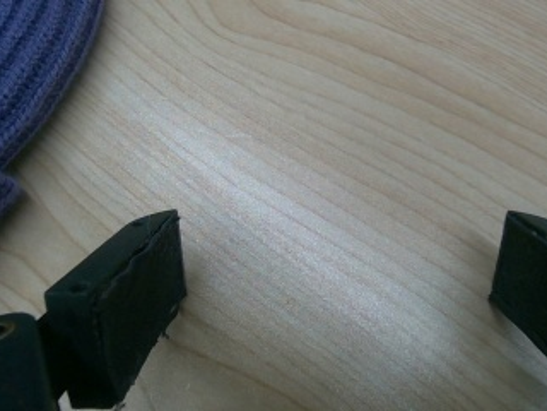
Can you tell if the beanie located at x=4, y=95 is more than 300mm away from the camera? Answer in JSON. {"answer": false}
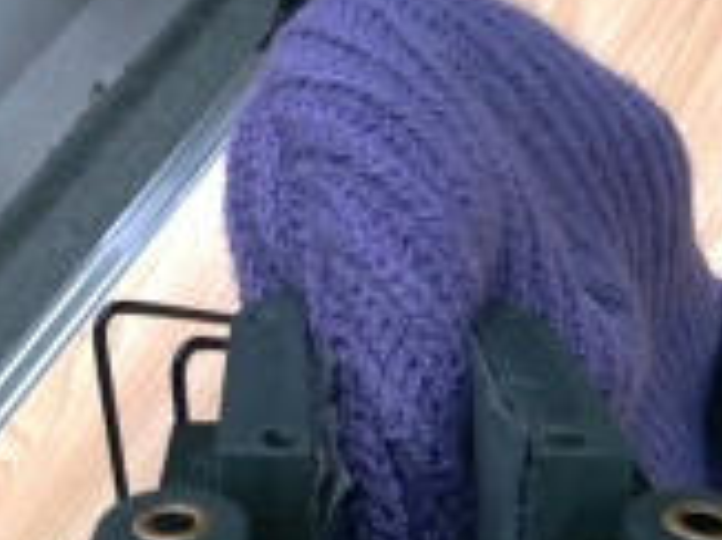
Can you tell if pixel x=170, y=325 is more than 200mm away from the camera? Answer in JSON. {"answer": true}
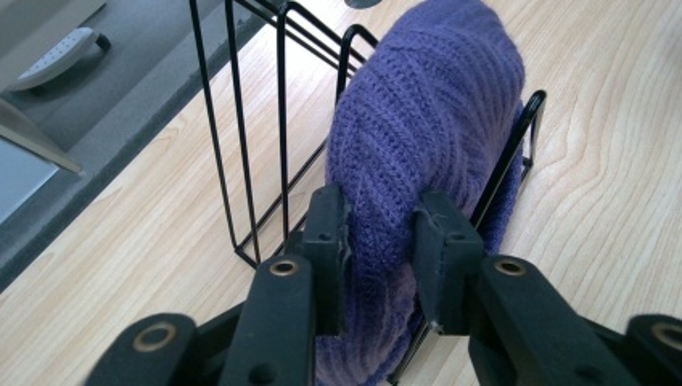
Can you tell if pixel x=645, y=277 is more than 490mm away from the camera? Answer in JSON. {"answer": false}
